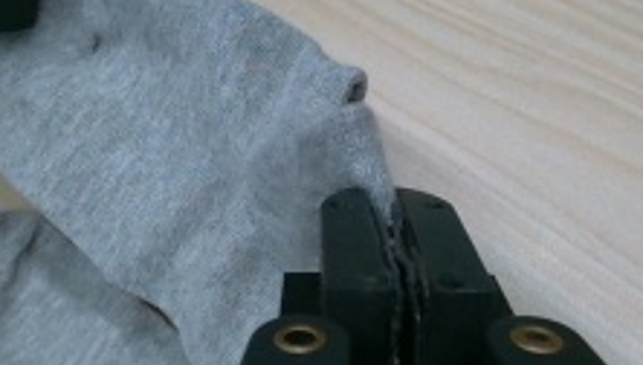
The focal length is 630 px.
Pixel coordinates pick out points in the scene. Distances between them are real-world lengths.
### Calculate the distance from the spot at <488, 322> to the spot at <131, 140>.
Around 121mm.

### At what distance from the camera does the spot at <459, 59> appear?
I'd say 210mm.

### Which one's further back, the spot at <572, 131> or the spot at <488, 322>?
The spot at <572, 131>, I'd say.

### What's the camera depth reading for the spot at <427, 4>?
About 225mm.

